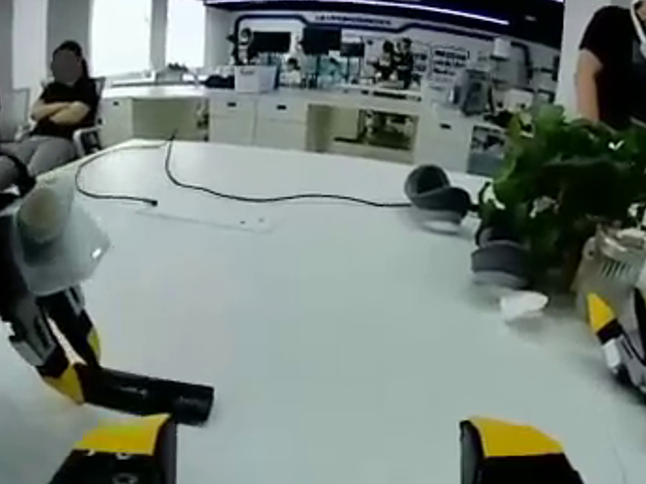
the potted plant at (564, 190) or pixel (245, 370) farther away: The potted plant at (564, 190)
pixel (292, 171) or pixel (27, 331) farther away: Pixel (292, 171)
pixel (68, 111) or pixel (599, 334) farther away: Pixel (68, 111)
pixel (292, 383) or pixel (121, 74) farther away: Pixel (121, 74)
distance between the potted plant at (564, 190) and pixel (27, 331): 61.5 cm
